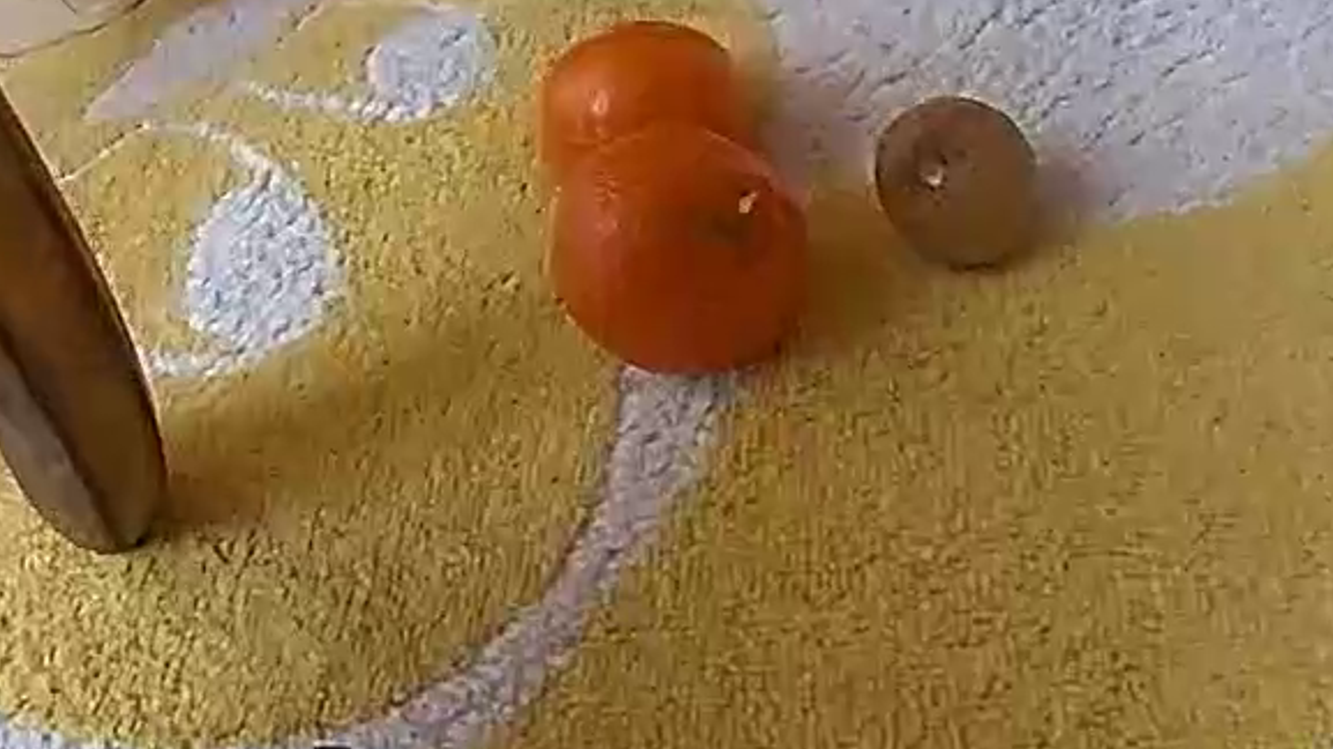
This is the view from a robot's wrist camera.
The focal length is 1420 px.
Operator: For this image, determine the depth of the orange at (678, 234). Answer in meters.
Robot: It's roughly 0.207 m from the lens.
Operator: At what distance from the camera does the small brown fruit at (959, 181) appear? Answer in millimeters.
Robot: Roughly 218 mm.
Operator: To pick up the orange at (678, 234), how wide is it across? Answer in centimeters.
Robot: Roughly 3.9 cm.
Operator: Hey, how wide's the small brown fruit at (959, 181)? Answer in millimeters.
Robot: 25 mm or so.
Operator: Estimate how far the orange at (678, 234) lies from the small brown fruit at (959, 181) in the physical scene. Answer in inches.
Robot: That's roughly 1.8 in.
